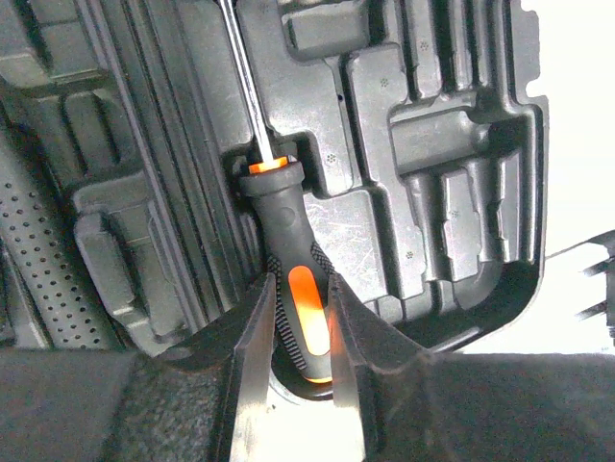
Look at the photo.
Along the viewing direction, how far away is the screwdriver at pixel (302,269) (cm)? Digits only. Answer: 13.7
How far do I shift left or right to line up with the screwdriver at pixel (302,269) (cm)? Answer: right by 0.1
